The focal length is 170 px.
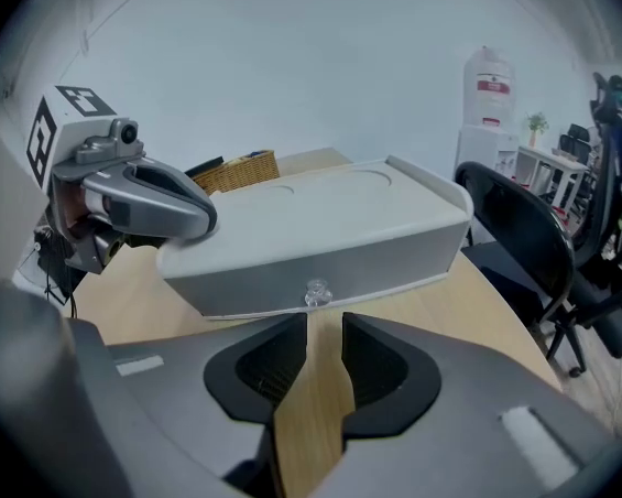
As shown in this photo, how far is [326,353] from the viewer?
11.5 cm

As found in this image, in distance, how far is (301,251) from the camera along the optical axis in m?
0.103

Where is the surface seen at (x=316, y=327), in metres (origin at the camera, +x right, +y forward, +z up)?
(0.004, 0.132, -0.065)

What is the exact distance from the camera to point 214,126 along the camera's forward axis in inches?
25.87

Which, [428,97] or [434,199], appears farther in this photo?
[428,97]

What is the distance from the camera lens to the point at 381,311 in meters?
0.130

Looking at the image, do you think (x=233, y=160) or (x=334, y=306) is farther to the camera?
(x=233, y=160)

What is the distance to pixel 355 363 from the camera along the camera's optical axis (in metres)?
0.094

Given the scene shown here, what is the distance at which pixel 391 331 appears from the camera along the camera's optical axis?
77 mm

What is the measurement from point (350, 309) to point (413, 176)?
0.467ft

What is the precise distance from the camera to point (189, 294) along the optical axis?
0.127 metres

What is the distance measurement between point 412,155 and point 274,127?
0.799 metres

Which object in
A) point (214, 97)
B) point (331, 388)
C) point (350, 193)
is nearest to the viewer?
point (331, 388)

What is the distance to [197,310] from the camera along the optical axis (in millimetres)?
145

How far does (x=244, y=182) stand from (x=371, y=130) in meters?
0.741

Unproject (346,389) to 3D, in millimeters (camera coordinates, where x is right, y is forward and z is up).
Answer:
(22, 93, -95)

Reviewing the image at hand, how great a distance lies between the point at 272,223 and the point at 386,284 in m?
0.107

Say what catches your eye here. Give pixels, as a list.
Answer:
- small clear knob [317,291]
